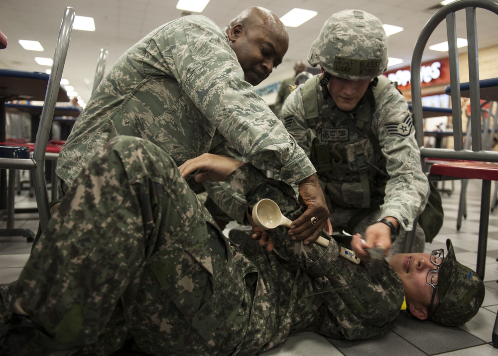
<question>Am I right that the combat helmet at <350, 46> is wider than 0.6 metres? Write 1 for yes and 0 for no.</question>
<answer>0</answer>
<question>The length of the eyeglasses at <434, 273> is what? Round it.</question>
<answer>0.2 metres.</answer>
<question>What's farther from the viewpoint: the soldier wearing combat helmet at <359, 135> or the patrol cap at <457, 291>?</question>
<answer>The soldier wearing combat helmet.</answer>
